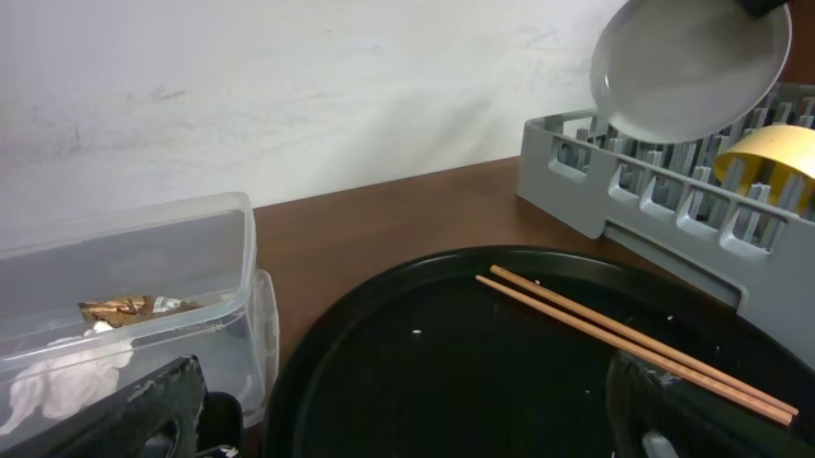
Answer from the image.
The alignment correction needed for the white tissue near (66,382) in the gripper frame is 24 centimeters to the left and 15 centimeters down.
Along the gripper's pointing direction, the white tissue near (66,382) lies ahead of the fingertips by 14 centimeters.
